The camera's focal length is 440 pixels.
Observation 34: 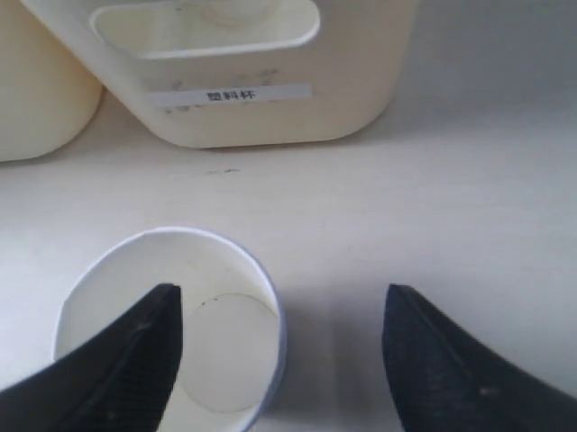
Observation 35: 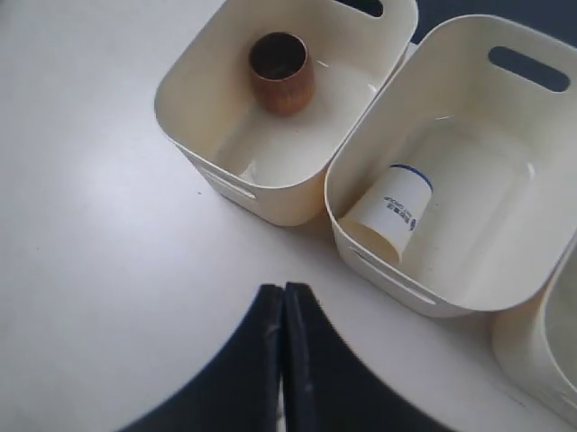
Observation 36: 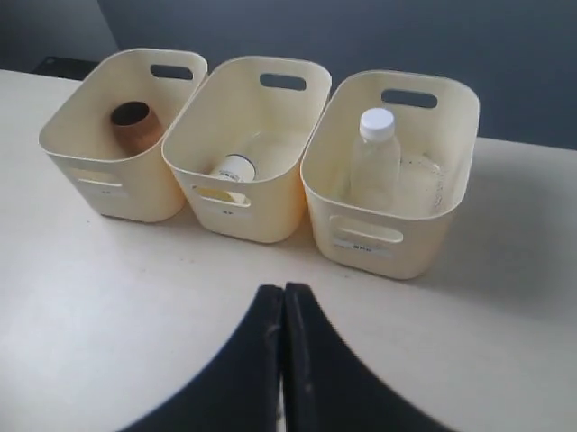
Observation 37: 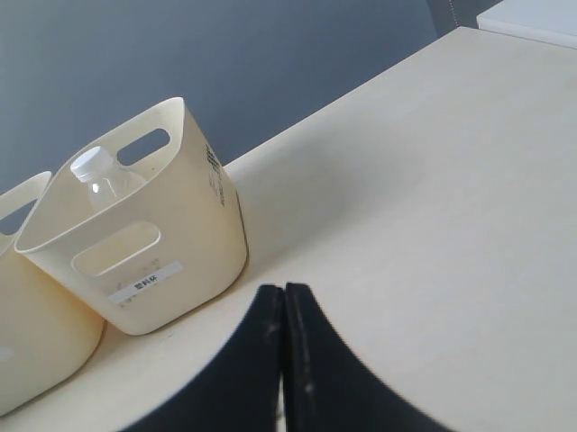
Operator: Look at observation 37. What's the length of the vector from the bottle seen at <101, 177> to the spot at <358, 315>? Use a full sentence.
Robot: Taking depth into account, the bottle seen at <101, 177> and the spot at <358, 315> are 29.7 cm apart.
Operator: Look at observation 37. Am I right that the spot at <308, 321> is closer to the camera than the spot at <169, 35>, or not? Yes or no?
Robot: Yes.
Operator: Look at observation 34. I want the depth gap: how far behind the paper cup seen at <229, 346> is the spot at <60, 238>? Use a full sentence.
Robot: Subtracting the depth of the paper cup seen at <229, 346> from that of the spot at <60, 238> gives 3.5 cm.
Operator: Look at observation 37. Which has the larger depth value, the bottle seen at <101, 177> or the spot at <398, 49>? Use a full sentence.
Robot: Seen from the camera, of the bottle seen at <101, 177> and the spot at <398, 49> the further one is the spot at <398, 49>.
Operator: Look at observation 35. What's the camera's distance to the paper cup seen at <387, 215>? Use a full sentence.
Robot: The picture puts the paper cup seen at <387, 215> at a depth of 41.9 cm.
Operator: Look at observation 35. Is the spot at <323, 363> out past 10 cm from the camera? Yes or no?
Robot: No.
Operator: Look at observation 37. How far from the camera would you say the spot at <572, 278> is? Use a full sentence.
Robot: The spot at <572, 278> lies at roughly 28.4 cm from the camera.
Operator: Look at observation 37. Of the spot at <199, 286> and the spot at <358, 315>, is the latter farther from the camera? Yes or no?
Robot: No.
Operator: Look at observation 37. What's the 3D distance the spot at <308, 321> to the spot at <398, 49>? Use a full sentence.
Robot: The estimated distance from the spot at <398, 49> to the spot at <308, 321> is 94.5 cm.
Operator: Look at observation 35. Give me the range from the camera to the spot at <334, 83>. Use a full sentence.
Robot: Looking through the camera, the spot at <334, 83> is about 55.3 cm away.
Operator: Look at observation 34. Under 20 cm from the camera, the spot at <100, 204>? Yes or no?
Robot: No.
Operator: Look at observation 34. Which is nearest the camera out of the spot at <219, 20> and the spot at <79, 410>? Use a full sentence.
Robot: Comparing how far the spot at <219, 20> and the spot at <79, 410> are from the camera, the nearer is the spot at <79, 410>.
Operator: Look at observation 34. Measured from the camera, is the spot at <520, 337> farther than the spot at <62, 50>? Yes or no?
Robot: No.
